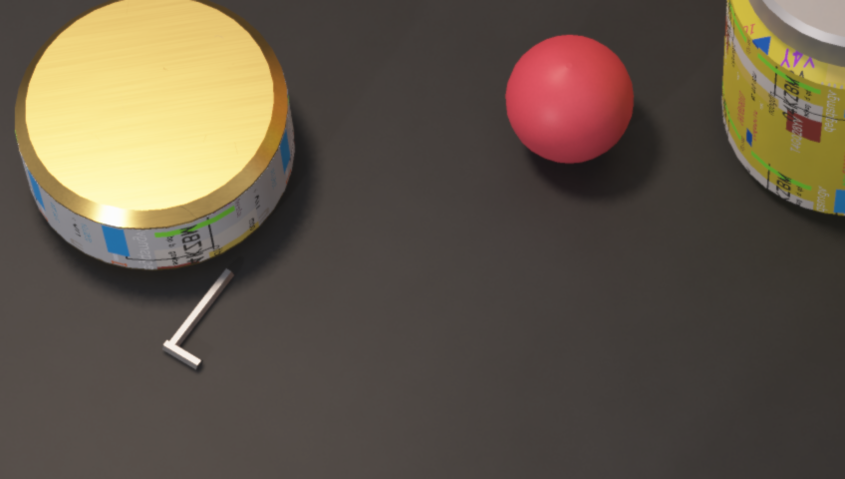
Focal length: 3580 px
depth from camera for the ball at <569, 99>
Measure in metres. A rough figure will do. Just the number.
1.10
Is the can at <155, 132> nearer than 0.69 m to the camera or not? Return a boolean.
False
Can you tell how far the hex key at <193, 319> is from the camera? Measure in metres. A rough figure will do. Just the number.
1.10
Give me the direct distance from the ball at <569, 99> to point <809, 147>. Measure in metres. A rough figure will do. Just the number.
0.08
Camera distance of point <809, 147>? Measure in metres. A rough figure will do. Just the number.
1.08
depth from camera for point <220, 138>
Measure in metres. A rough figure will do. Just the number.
1.10
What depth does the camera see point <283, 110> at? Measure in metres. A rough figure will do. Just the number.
1.11
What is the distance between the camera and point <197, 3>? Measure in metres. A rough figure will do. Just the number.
1.12
